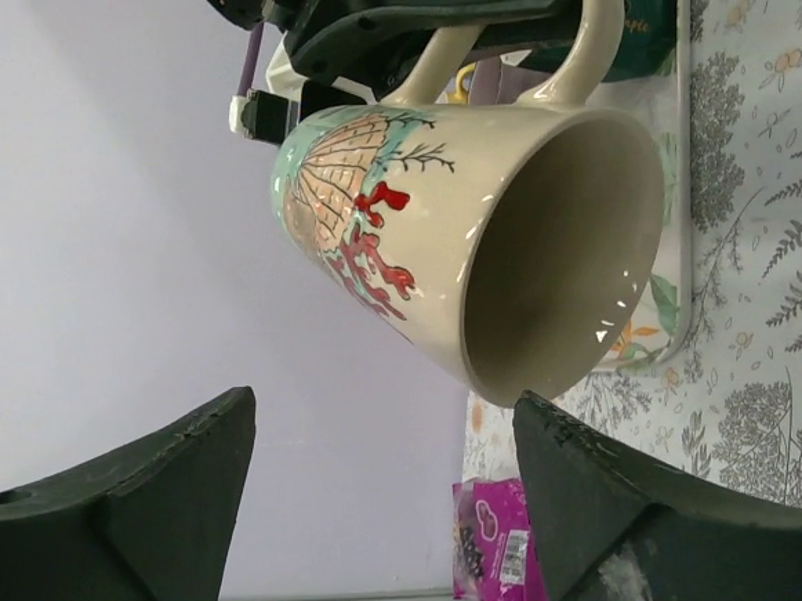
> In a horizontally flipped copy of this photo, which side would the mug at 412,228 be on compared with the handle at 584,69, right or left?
Right
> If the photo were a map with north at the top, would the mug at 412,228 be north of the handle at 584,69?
No
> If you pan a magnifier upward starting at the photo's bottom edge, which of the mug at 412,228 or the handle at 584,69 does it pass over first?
The mug
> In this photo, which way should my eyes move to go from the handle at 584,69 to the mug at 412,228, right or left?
Left
